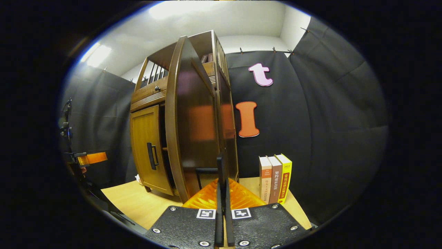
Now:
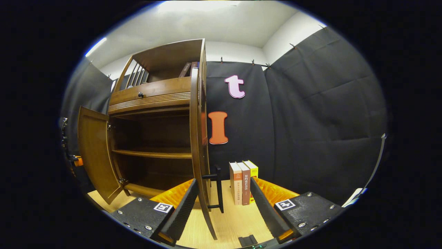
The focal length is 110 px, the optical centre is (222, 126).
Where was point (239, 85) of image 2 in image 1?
[265, 72]
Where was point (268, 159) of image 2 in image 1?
[305, 153]
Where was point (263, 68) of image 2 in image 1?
[286, 55]
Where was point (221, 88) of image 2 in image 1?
[246, 77]
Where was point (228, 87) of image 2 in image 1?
[253, 76]
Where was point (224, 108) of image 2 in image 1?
[253, 97]
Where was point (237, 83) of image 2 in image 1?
[262, 71]
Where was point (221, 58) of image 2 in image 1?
[240, 49]
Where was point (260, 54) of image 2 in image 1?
[279, 42]
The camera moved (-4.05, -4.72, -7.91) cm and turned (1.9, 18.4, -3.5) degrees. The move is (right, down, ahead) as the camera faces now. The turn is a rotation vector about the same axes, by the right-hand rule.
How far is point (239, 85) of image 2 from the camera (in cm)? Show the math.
Match in image 1: (265, 72)
Lens distortion: too large to triangulate
Estimated depth ≈ 110.3 cm
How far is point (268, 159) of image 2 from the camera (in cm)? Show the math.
Match in image 1: (305, 153)
Lens distortion: too large to triangulate
Estimated depth ≈ 101.0 cm
